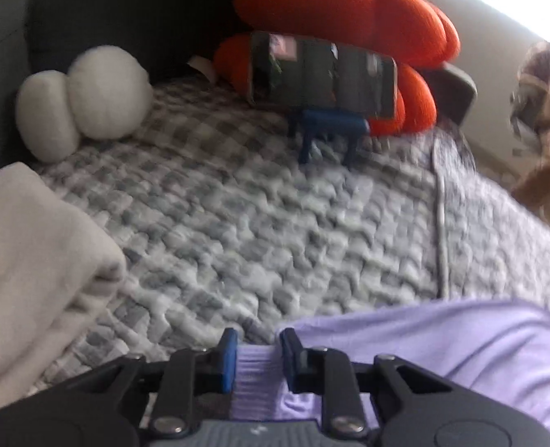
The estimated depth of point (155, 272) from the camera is 192 mm.
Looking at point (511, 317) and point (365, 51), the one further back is point (365, 51).
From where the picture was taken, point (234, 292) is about 192 mm away.
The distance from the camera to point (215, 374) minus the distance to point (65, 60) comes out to -215 mm.
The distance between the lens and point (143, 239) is 213 mm.
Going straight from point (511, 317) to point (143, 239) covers 297 mm.
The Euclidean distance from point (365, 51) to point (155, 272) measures 303 mm.
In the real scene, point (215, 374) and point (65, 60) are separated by 442 mm, point to point.
